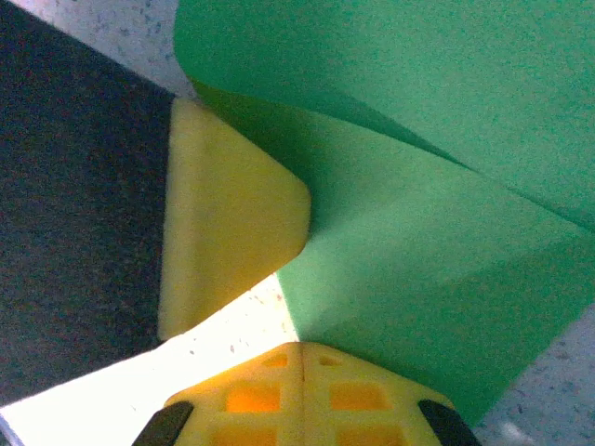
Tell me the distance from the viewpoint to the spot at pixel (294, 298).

3.5 inches

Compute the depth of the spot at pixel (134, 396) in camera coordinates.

5.8 inches

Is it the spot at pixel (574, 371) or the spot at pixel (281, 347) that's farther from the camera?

the spot at pixel (281, 347)

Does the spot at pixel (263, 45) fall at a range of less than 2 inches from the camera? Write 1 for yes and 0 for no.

0

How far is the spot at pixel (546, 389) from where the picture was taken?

2.6 inches

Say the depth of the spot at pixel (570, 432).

2.6 inches

